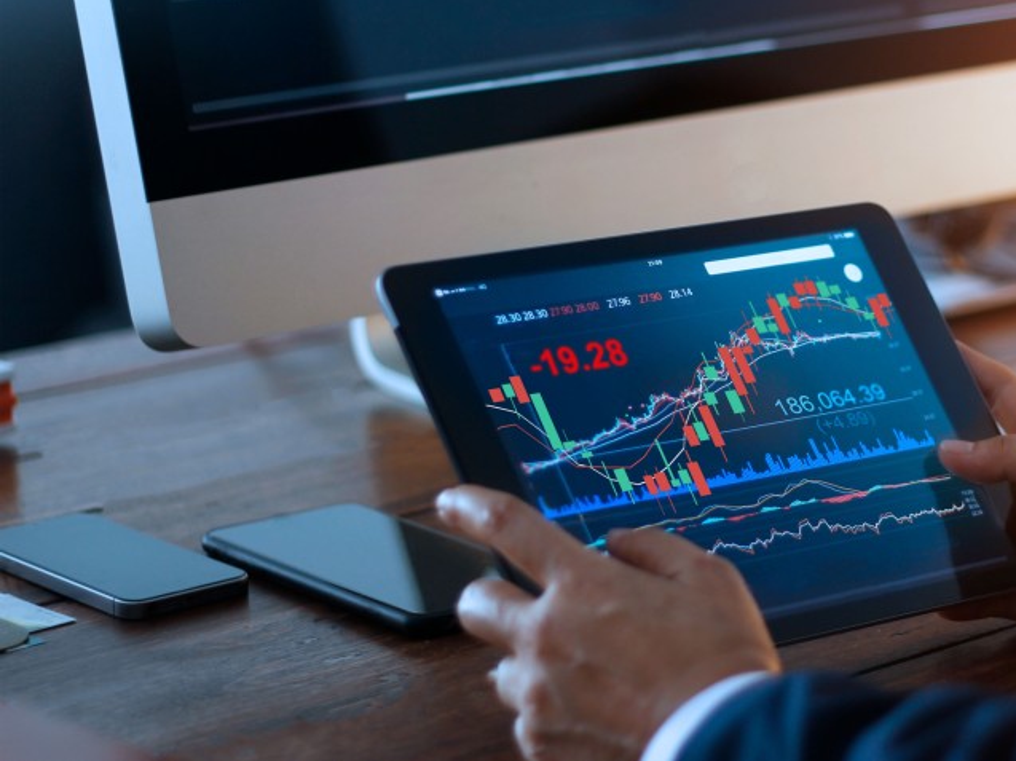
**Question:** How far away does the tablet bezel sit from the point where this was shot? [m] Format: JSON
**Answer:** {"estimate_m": 1.20}

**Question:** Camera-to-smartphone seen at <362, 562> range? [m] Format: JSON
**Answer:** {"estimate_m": 1.23}

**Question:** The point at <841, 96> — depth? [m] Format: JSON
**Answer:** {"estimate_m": 1.50}

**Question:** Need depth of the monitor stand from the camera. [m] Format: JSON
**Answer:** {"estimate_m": 1.55}

